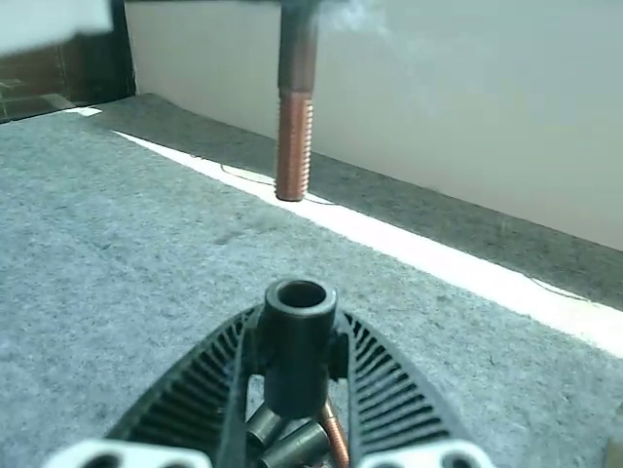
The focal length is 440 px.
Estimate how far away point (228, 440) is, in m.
0.079
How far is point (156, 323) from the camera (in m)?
0.298
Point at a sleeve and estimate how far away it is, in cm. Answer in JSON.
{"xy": [294, 336], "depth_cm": 11.0}
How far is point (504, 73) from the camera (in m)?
0.416
